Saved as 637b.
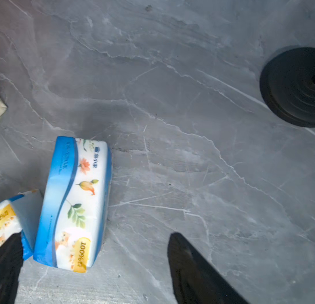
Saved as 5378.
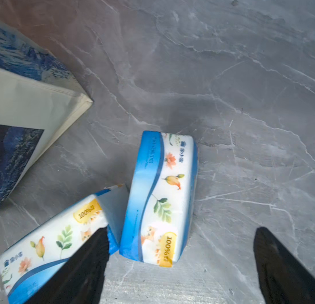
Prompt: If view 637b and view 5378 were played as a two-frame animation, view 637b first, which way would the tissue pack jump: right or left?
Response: right

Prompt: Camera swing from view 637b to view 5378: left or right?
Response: left

